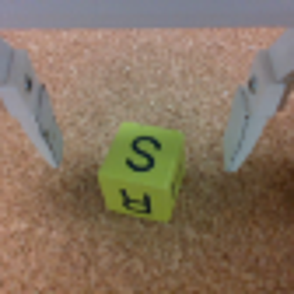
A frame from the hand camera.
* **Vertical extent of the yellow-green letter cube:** 3 centimetres.
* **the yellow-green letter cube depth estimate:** 17 centimetres.
